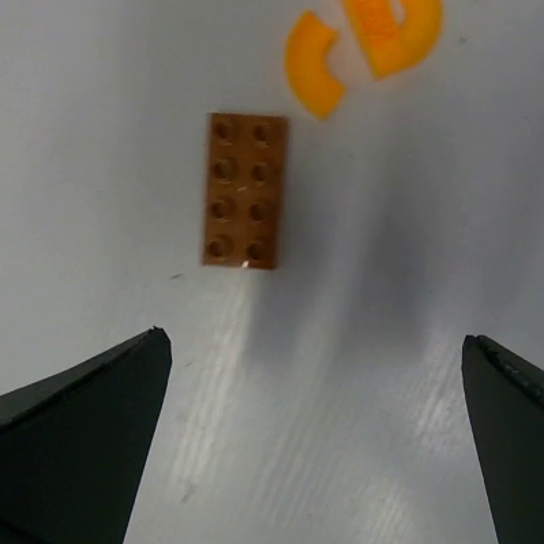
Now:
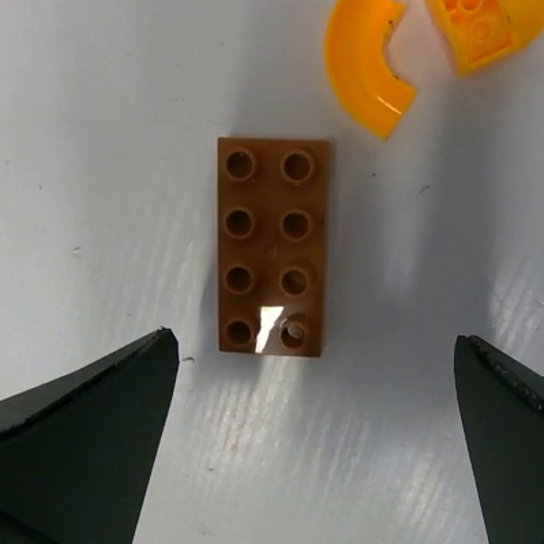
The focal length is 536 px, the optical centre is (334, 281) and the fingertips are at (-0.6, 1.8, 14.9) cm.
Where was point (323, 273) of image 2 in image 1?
[278, 206]
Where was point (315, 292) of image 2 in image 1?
[272, 219]
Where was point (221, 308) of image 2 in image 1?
[206, 230]
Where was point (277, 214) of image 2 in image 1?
[247, 165]
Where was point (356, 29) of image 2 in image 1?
[305, 46]
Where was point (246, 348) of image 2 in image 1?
[222, 261]
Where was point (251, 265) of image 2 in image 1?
[228, 199]
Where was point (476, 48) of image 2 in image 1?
[385, 63]
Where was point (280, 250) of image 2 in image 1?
[248, 189]
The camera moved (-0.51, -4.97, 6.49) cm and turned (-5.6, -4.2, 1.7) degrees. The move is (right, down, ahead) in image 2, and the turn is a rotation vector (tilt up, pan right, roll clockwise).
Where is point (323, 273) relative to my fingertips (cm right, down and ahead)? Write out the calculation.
Same point in image 1: (278, 206)
Lens distortion: small
Without the rotation = (278, 206) rotated by (5.6, 4.2, -1.7) degrees = (314, 153)
Disparity in y = 153 - 273 = -120 px
Pixels from centre = 153 - 281 = -128 px
Depth = (focal length × move down - pixels from centre × move ahead) / disparity = (536 × (-4.97) - (-128) × 6.49) / (-120) = (-2663.92 - (-830.72)) / (-120) = -1833.2 / (-120) = 15.3 cm
Right of the camera = (x - centre x) × depth / focal length = (323 - 334) × 15.3 / 536 = -0.3 cm
Down from the camera = (y - centre y) × depth / focal length = (273 - 281) × 15.3 / 536 = -0.2 cm
From the fingertips = (right, down, depth) - fingertips = (-0.3, -0.2, 15.3) - (-0.6, 1.8, 14.9) = (0.3, -2.0, 0.4) cm
Between the fingers? no
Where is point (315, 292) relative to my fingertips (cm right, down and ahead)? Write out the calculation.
Same point in image 1: (272, 219)
Lens distortion: small
Without the rotation = (272, 219) rotated by (5.6, 4.2, -1.7) degrees = (308, 167)
Disparity in y = 167 - 292 = -125 px
Pixels from centre = 167 - 281 = -114 px
Depth = (focal length × move down - pixels from centre × move ahead) / disparity = (536 × (-4.97) - (-114) × 6.49) / (-125) = (-2663.92 - (-739.86)) / (-125) = -1924.06 / (-125) = 15.4 cm
Right of the camera = (x - centre x) × depth / focal length = (315 - 334) × 15.4 / 536 = -0.5 cm
Down from the camera = (y - centre y) × depth / focal length = (292 - 281) × 15.4 / 536 = 0.3 cm
From the fingertips = (right, down, depth) - fingertips = (-0.5, 0.3, 15.4) - (-0.6, 1.8, 14.9) = (0.1, -1.5, 0.5) cm
Between the fingers? maybe
